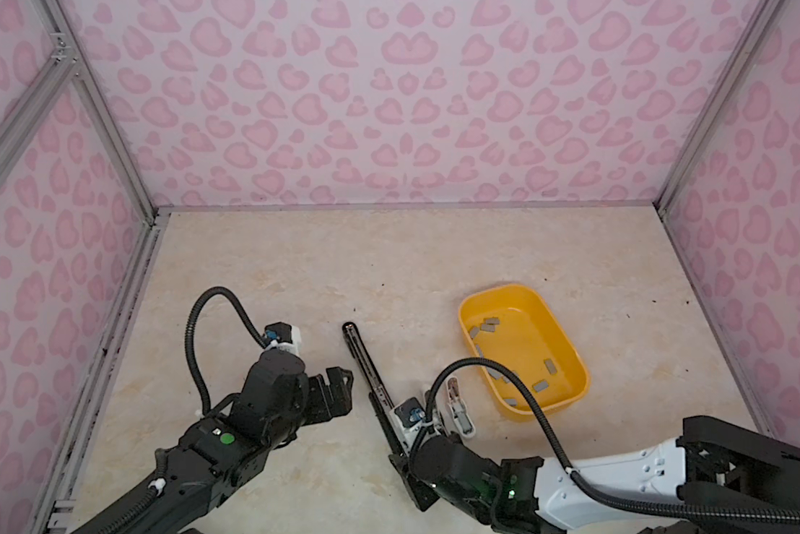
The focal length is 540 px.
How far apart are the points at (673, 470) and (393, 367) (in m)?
0.56
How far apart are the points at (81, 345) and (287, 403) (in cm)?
58.4
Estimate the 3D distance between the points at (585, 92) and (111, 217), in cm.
100.0
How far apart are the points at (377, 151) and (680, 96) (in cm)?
61.1
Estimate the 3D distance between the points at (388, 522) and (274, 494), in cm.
18.2
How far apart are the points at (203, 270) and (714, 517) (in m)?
0.96
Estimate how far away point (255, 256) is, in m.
1.16
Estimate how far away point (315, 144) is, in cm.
114.4
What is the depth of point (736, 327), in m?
1.05
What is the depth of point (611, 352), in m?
1.00
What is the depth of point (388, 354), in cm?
99.5
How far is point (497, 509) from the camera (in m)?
0.64
